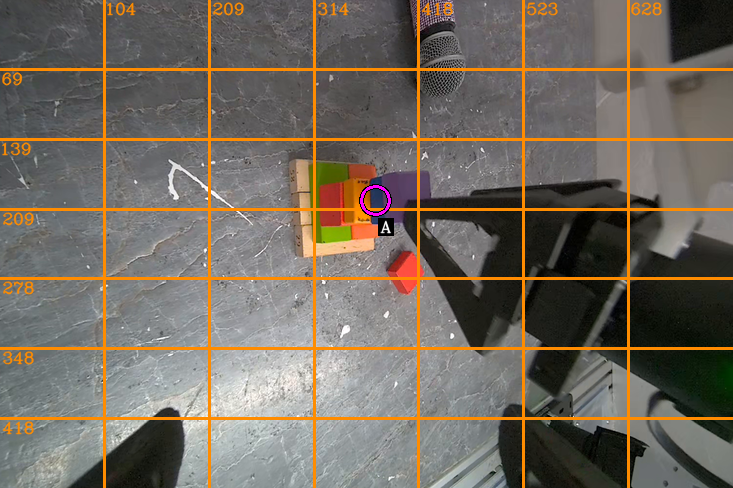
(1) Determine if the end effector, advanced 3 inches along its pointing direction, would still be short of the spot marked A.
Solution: yes
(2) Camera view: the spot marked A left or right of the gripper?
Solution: right
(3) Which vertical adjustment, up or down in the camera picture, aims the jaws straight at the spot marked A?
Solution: up
